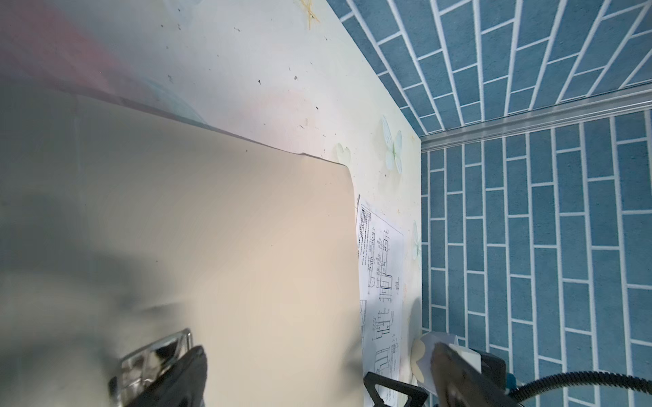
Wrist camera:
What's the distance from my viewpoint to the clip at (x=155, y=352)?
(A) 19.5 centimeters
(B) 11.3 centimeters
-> (B)
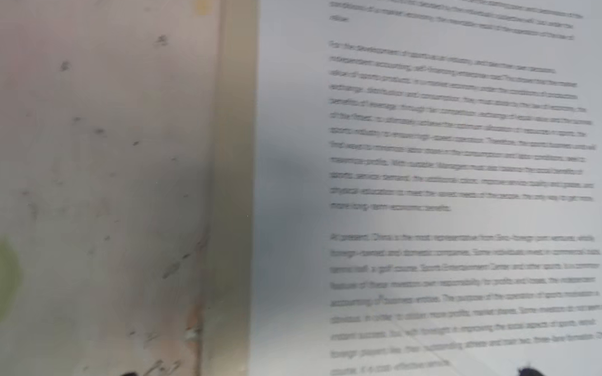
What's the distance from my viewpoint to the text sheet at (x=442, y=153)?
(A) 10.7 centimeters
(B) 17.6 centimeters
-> (B)
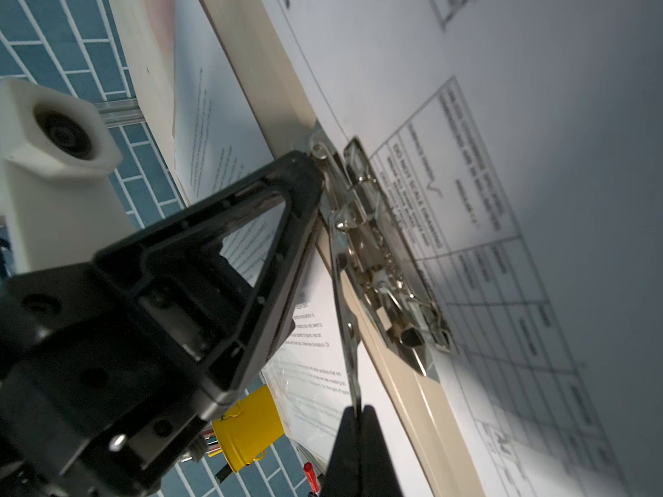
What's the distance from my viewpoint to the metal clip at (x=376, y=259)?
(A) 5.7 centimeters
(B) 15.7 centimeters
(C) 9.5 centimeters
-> (C)
